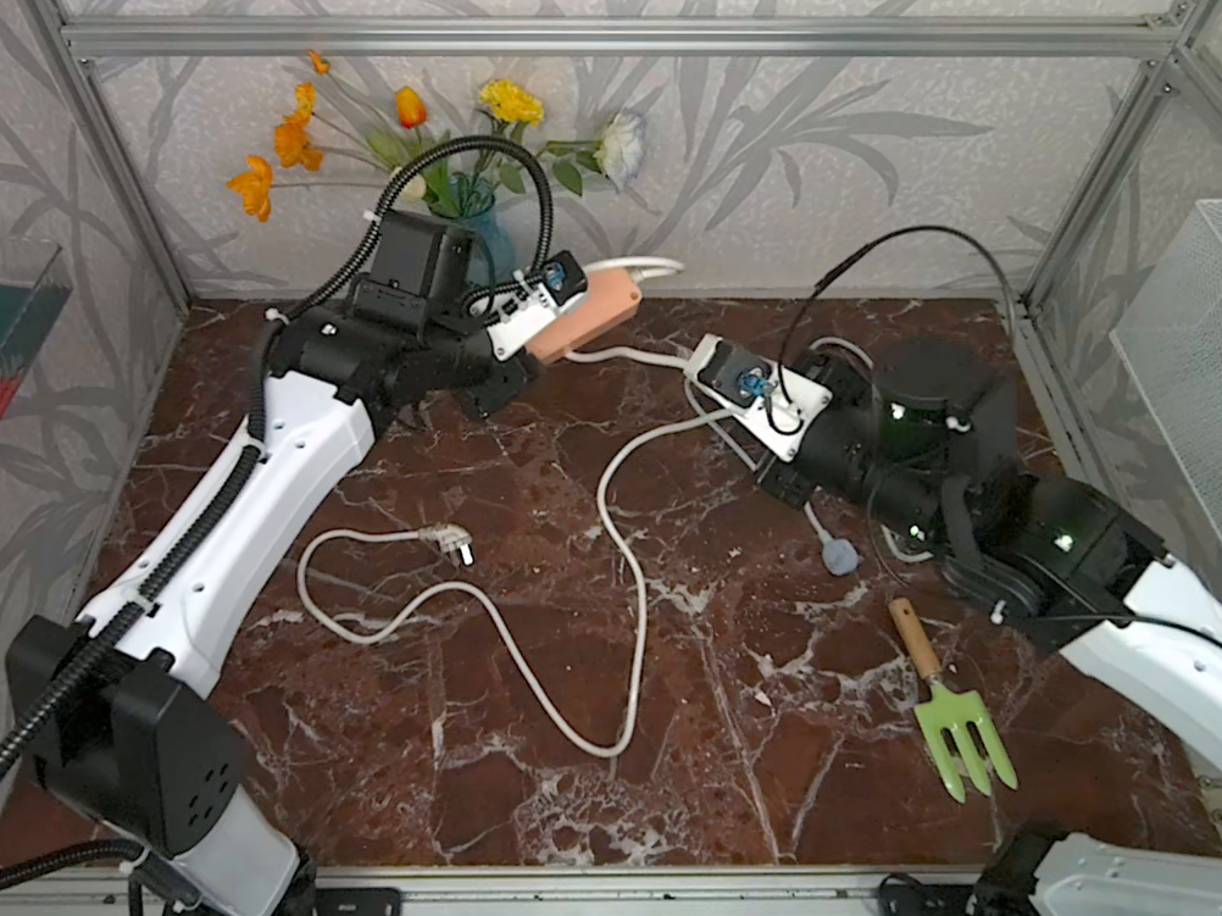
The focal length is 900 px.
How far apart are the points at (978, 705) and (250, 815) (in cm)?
67.0
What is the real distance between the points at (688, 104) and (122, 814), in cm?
88.5
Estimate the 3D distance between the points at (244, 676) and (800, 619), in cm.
57.1
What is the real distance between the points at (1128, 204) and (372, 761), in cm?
106.2
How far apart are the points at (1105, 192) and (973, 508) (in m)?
0.817
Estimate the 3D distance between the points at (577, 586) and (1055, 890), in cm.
49.2
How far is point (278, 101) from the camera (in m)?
1.042
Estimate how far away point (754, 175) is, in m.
1.133
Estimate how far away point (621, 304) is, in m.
0.780
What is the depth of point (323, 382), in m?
0.531
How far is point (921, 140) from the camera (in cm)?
109.4
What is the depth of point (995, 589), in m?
0.465
